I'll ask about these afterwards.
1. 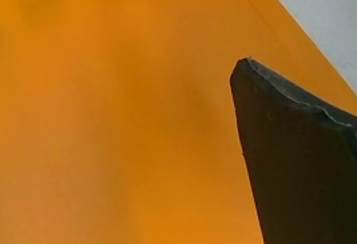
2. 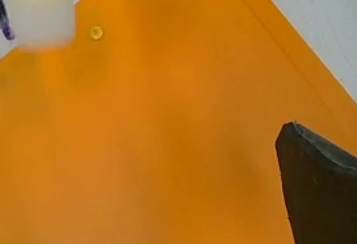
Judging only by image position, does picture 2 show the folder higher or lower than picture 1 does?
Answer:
Lower.
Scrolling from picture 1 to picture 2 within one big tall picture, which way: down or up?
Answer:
Up.
